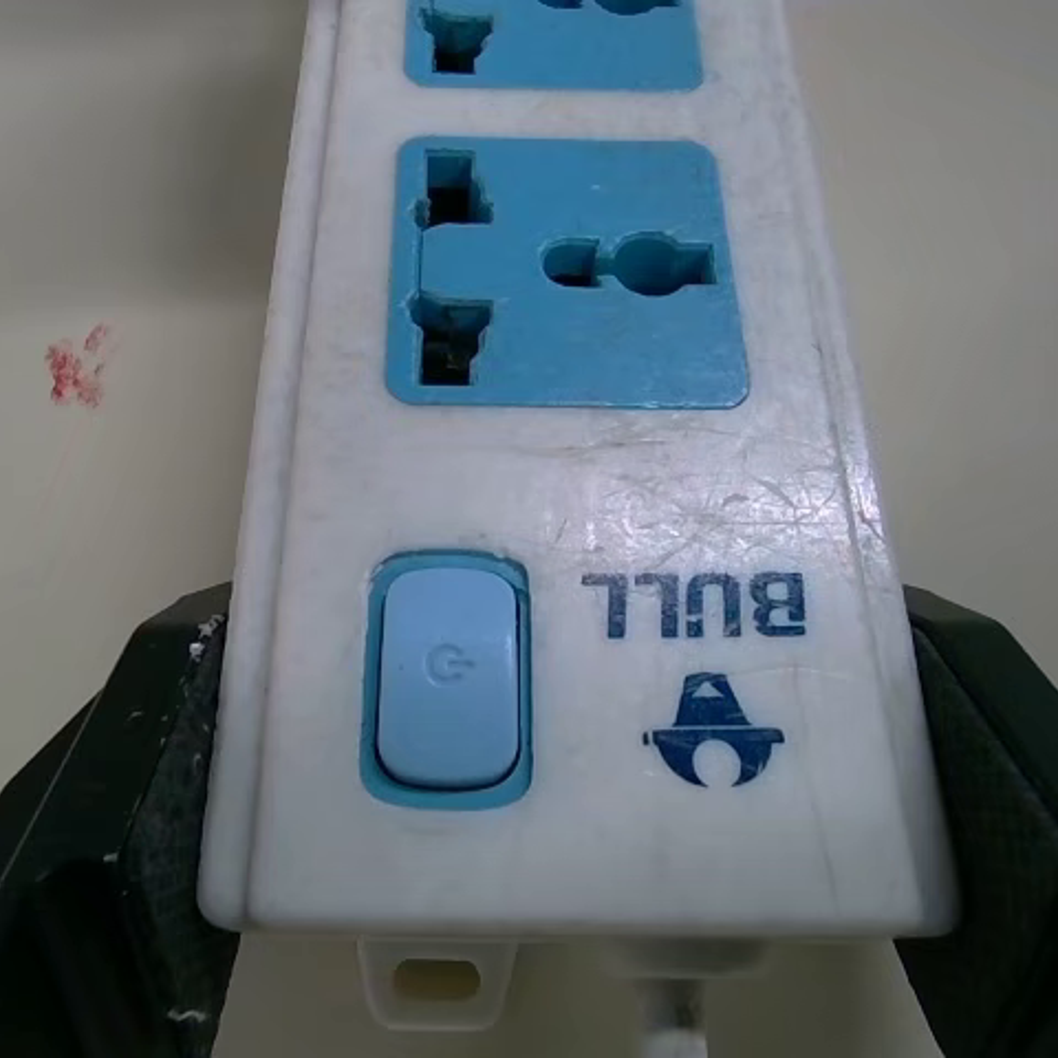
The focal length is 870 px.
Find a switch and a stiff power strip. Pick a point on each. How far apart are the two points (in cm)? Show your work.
Switch: at (450, 699), depth ≈ 6.9 cm
Stiff power strip: at (569, 682), depth ≈ 7.0 cm
Gap in the image plane ≈ 1.0 cm
Depth gap = 7.0 - 6.9 = 0.1 cm
Distance = √(gap in the image plane² + depth gap²) = √(1.0² + 0.1²) = 1.0 cm
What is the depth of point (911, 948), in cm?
7.3
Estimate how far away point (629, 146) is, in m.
0.09
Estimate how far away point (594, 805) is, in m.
0.07
